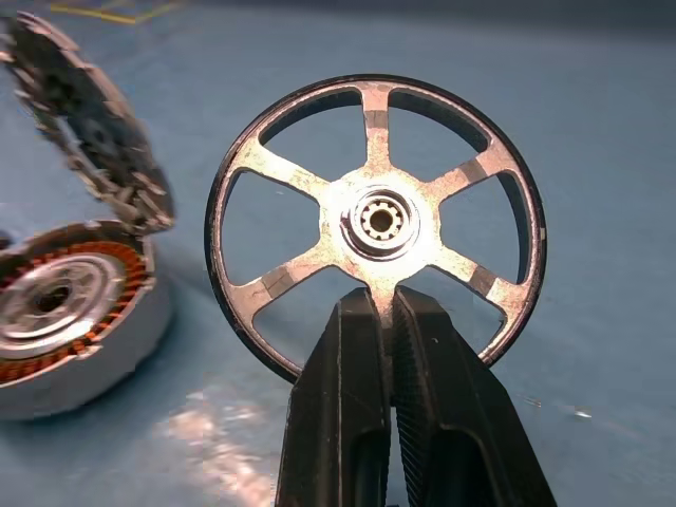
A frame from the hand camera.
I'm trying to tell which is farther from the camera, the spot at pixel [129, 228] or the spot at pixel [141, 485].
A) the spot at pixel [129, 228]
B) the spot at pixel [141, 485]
A) the spot at pixel [129, 228]

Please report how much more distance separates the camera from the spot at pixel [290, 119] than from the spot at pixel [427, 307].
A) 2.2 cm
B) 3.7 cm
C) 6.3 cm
A) 2.2 cm

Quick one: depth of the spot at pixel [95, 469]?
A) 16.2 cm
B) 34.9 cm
A) 16.2 cm

